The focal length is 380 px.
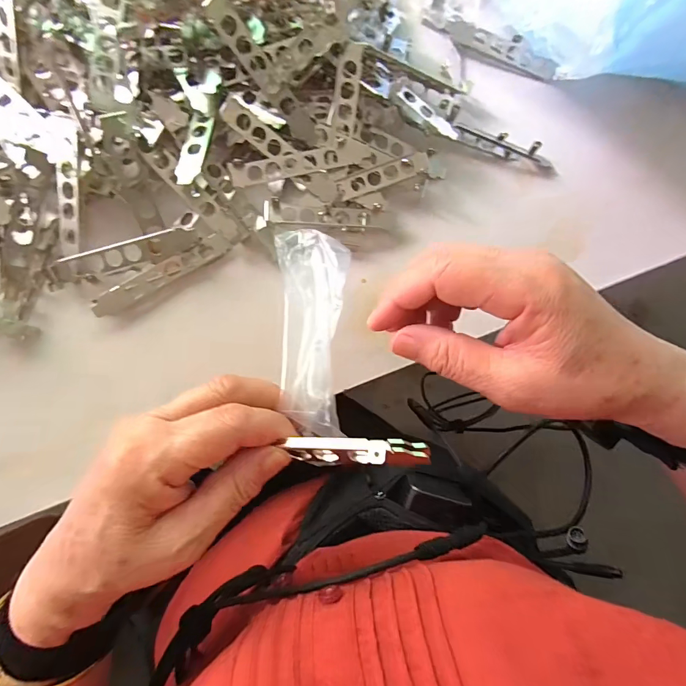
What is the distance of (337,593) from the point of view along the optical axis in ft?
0.683

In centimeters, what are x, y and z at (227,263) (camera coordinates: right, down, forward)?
(-10.1, -7.0, 33.6)

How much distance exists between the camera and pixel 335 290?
0.276m

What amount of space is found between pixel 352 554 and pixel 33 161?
37.7 centimetres

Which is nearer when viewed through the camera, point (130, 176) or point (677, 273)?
point (130, 176)

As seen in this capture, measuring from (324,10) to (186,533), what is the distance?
0.384m

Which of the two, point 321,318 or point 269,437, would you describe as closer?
point 269,437

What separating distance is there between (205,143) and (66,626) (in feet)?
1.039

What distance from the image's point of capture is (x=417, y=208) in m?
0.363

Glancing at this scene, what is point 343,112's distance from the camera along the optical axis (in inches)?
12.81

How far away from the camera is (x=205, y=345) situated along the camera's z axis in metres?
0.336

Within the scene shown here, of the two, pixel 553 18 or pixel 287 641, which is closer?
pixel 287 641

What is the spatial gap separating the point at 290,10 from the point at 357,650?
0.440 metres

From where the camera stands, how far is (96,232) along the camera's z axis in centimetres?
32.4

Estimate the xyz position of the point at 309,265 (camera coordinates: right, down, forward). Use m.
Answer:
(-0.025, -0.057, 0.283)

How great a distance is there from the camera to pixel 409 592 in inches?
8.00

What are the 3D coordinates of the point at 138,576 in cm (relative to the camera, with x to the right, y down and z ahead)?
(-9.5, 10.8, 17.8)

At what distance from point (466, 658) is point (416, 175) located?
0.337 m

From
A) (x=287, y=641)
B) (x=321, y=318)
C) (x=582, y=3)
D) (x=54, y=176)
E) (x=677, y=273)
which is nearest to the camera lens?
(x=287, y=641)

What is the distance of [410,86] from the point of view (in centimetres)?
34.7

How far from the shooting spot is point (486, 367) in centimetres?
18.9

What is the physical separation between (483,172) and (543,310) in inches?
9.96

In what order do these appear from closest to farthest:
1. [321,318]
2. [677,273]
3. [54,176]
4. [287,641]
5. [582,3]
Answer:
[287,641] < [321,318] < [54,176] < [582,3] < [677,273]
